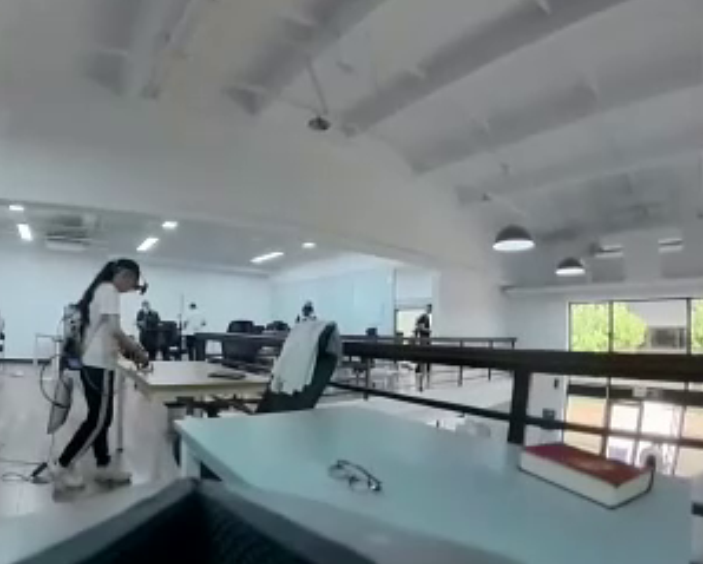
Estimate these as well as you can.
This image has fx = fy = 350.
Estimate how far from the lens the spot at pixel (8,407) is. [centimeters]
262.8 cm
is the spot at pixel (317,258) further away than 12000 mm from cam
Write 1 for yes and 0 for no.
0
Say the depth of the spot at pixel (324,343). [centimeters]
187.5 cm
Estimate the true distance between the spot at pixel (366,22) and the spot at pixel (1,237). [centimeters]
598.1 cm
